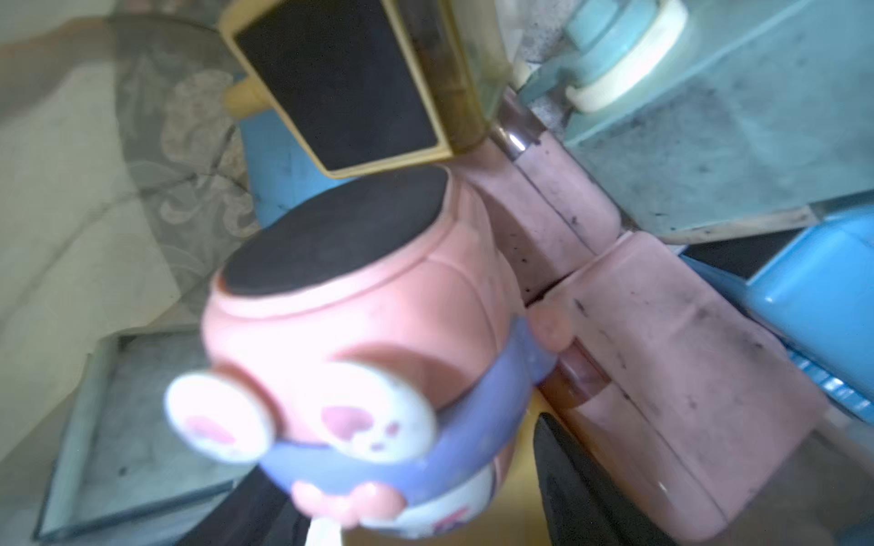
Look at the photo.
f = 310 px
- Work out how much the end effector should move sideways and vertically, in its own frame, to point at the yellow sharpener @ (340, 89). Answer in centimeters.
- The alignment correction needed for the yellow sharpener @ (340, 89) in gripper coordinates is 2.3cm to the left and 9.1cm up.
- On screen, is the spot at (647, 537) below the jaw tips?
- Yes.
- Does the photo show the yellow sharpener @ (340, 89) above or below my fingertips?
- In the photo, the yellow sharpener @ (340, 89) is above the fingertips.
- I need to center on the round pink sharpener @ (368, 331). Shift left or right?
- It's left for the round pink sharpener @ (368, 331).
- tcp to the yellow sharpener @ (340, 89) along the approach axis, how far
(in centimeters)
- 2.4cm from the fingertips.
